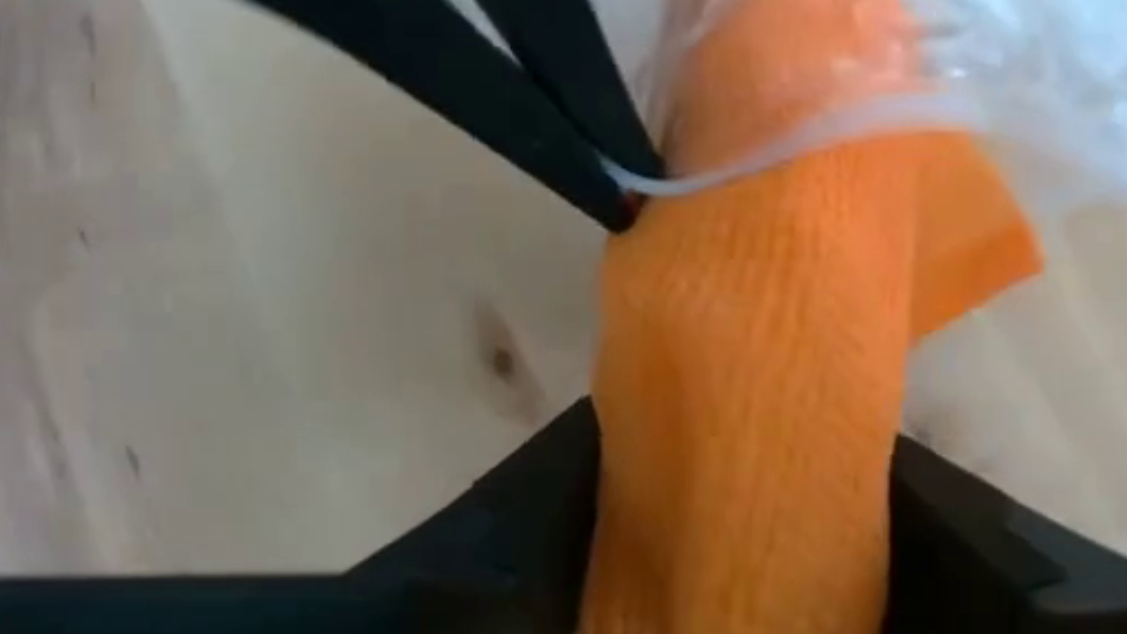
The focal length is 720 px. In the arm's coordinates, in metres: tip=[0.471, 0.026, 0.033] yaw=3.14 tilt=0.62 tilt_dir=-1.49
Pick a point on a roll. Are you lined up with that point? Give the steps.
Roll: pixel (755, 349)
Spot straight below the gripper: (725, 428)
Gap right in the picture ≈ 0.003 m
Gap up in the picture ≈ 0.005 m
Picture right, in the arm's axes = (cos(yaw), sin(yaw)) = (cos(3.14), sin(3.14)) = (-1.000, 0.002)
Picture up, in the arm's axes = (-sin(yaw), cos(yaw)) = (-0.002, -1.000)
Move = gap right × picture right + gap up × picture up = 0.003 × (-1.000, 0.002) + 0.005 × (-0.002, -1.000) = (-0.003, -0.005) m
Goal = tip + move = (0.471, 0.026) + (-0.003, -0.005) = (0.468, 0.021) m
Length of the move = √((-0.003)² + (-0.005)²) = 0.006 m
Lined up (within 0.02 m)? 0.006 < 0.02, so yes
